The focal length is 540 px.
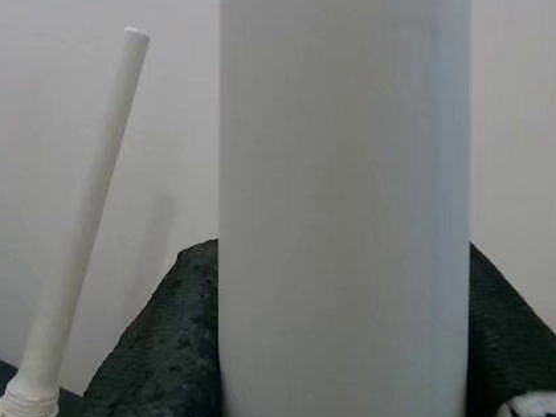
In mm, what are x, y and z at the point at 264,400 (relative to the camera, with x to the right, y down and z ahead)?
(-2, 22, 62)

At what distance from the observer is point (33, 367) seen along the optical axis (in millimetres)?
529

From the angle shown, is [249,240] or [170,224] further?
[170,224]

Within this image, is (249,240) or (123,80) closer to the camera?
(249,240)

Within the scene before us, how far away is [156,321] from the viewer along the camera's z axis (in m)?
0.067

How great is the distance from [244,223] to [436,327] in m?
0.025

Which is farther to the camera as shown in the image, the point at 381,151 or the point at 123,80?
the point at 123,80

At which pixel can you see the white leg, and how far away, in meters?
(347, 212), 0.059 meters

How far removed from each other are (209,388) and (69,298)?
1.706 ft

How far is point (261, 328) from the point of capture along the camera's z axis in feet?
0.204

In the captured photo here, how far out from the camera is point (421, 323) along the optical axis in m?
0.061

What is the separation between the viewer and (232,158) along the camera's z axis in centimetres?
6.4

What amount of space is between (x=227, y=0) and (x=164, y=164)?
1.983 feet

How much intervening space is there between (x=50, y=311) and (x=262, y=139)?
20.94 inches

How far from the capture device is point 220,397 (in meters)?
0.064

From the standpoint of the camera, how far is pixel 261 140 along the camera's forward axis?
6.1 centimetres

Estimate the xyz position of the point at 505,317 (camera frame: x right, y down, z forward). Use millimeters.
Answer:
(27, 13, 64)

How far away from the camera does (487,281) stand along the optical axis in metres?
0.070
